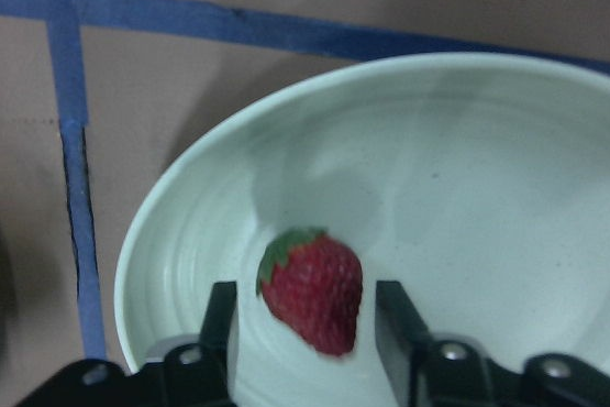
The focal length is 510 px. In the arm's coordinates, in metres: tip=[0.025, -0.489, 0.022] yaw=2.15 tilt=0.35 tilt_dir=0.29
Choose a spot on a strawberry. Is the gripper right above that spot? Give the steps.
Strawberry: pixel (310, 273)
Spot straight below the gripper: (308, 308)
Offset right in the image ≈ 0.001 m
Offset up in the image ≈ 0.017 m
Image right, in the arm's axes = (cos(yaw), sin(yaw)) = (cos(2.15), sin(2.15)) = (-0.547, 0.837)
Image up, in the arm's axes = (-sin(yaw), cos(yaw)) = (-0.837, -0.547)
Move = offset right × image right + offset up × image up = 0.001 × (-0.547, 0.837) + 0.017 × (-0.837, -0.547) = (-0.015, -0.008) m
Target = tip + move = (0.025, -0.489) + (-0.015, -0.008) = (0.010, -0.497) m
Length of the move = √((-0.015)² + (-0.008)²) = 0.017 m
Lined up (within 0.02 m)? 0.017 < 0.02, so yes
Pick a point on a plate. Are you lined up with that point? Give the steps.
Plate: pixel (462, 168)
Spot straight below the gripper: (308, 308)
Offset right in the image ≈ 0.042 m
Offset up in the image ≈ 0.043 m
Image right, in the arm's axes = (cos(yaw), sin(yaw)) = (cos(2.15), sin(2.15)) = (-0.547, 0.837)
Image up, in the arm's axes = (-sin(yaw), cos(yaw)) = (-0.837, -0.547)
Move = offset right × image right + offset up × image up = 0.042 × (-0.547, 0.837) + 0.043 × (-0.837, -0.547) = (-0.059, 0.012) m
Target = tip + move = (0.025, -0.489) + (-0.059, 0.012) = (-0.034, -0.477) m
Length of the move = √((-0.059)² + 0.012²) = 0.060 m
Lined up (within 0.02 m)? 0.060 ≥ 0.02, so no
